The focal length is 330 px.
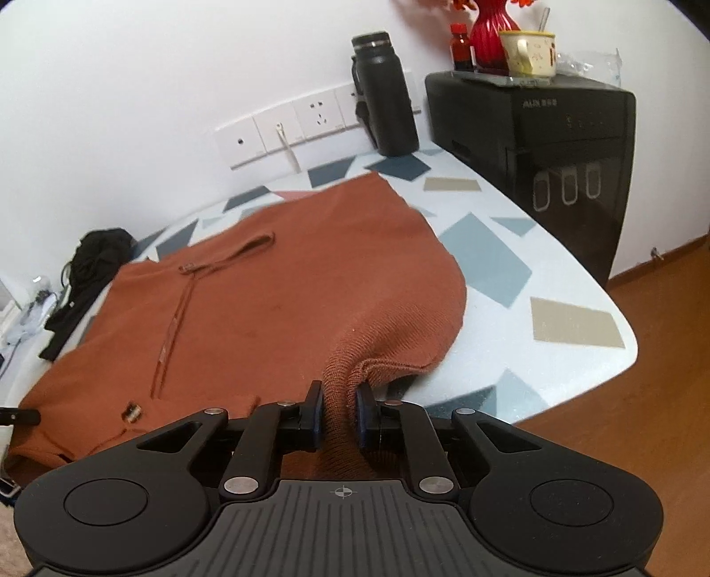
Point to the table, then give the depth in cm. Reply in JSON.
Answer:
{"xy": [554, 310], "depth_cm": 25.3}

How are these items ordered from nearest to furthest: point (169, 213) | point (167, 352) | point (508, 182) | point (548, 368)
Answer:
point (548, 368), point (167, 352), point (508, 182), point (169, 213)

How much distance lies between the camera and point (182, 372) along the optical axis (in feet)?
0.909

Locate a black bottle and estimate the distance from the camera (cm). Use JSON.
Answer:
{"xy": [384, 96], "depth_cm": 51.9}

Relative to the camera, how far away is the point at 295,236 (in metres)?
0.419

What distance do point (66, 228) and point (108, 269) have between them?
0.900 ft

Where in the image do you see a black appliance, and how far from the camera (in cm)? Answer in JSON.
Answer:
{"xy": [559, 147], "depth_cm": 37.9}

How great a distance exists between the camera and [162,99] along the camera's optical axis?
0.524m

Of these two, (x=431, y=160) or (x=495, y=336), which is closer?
(x=495, y=336)

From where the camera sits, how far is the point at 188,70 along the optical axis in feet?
1.633

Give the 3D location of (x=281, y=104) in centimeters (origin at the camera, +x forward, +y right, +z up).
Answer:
(58.3, -12.0, 41.9)

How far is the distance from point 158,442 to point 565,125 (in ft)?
1.858

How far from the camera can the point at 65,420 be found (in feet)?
0.790

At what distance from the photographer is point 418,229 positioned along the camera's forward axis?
1.201 ft

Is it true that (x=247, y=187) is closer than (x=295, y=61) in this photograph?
No

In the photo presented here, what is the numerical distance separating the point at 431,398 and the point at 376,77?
55.0cm

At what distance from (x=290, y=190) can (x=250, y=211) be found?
0.087 m

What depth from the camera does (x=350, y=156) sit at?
67.7 centimetres

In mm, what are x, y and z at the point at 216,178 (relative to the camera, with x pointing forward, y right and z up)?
(665, -275, 291)

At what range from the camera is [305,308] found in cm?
29.5
